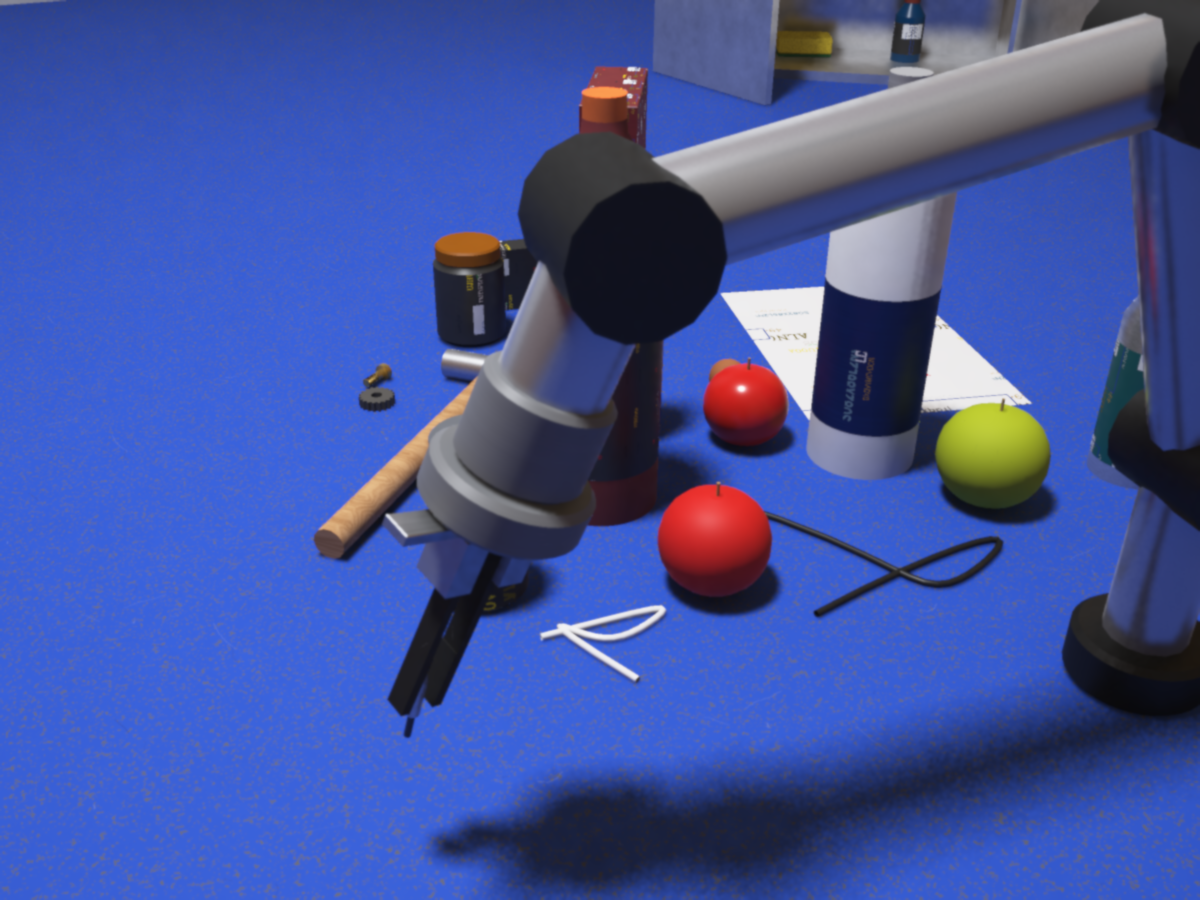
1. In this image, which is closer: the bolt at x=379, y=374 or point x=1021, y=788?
point x=1021, y=788
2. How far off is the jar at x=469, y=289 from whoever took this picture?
111.8cm
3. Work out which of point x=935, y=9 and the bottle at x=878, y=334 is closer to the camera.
the bottle at x=878, y=334
